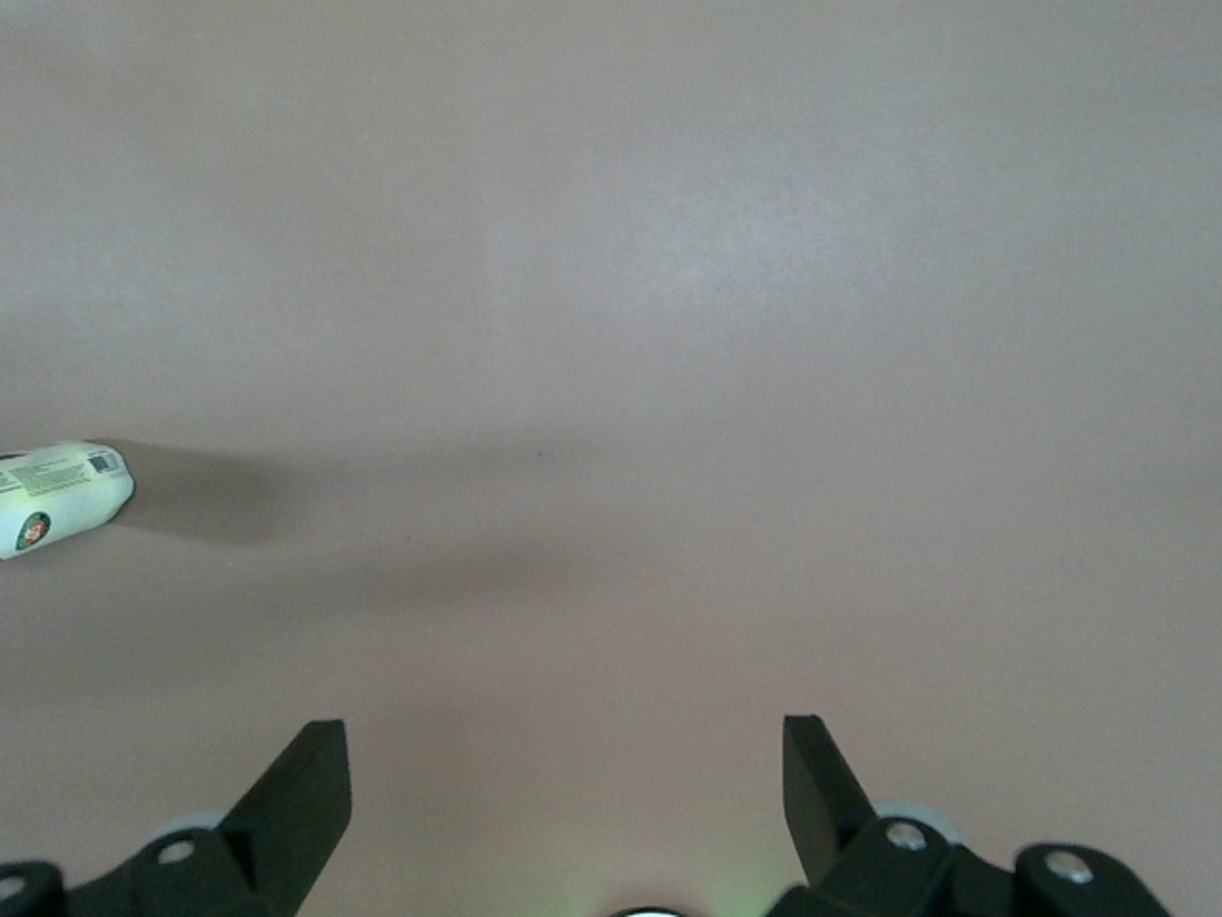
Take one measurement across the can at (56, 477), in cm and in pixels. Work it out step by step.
Real size ≈ 7.3 cm
Endpoints: (49, 445), (71, 536)
Size in the image = √((71 - 49)² + (536 - 445)²) = 94 px
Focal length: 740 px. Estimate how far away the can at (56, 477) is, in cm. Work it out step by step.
Depth = focal length · real size / size in the image = 740 · 7.3 / 94 = 57.5 cm
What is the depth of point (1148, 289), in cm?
61.1
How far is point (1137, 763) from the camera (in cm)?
68.9
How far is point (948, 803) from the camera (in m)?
0.695
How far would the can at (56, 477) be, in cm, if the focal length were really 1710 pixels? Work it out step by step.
Depth = focal length · real size / size in the image = 1710 · 7.3 / 94 = 132.8 cm
